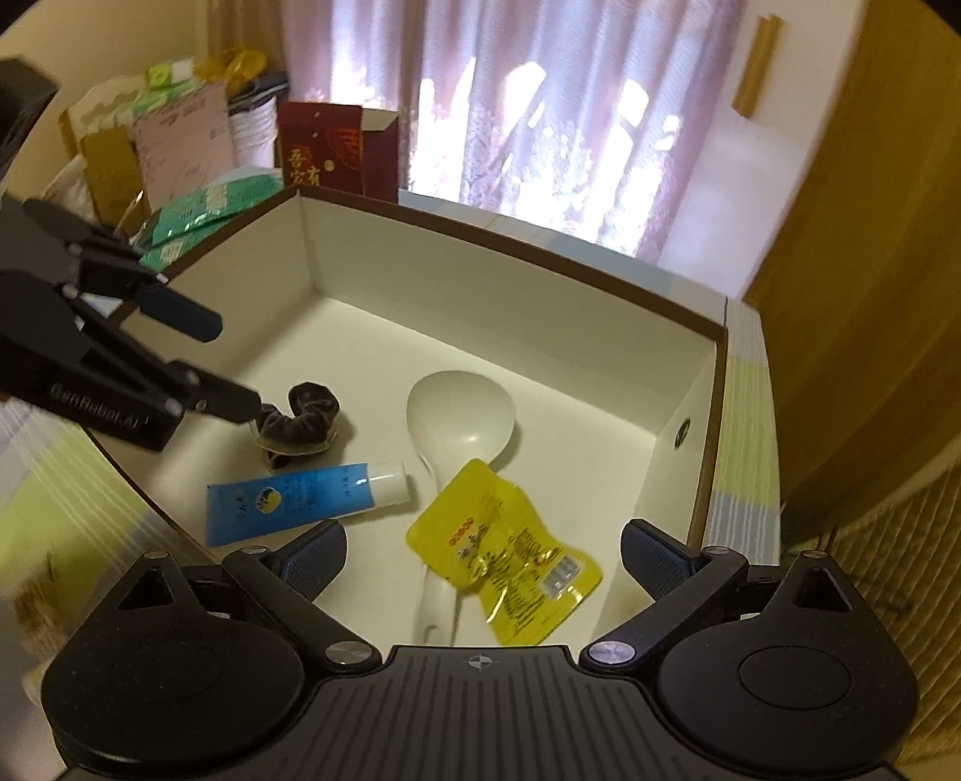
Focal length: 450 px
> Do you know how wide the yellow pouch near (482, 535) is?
62 millimeters.
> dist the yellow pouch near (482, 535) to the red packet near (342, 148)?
343 millimeters.
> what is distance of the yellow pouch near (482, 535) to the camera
249 millimeters.
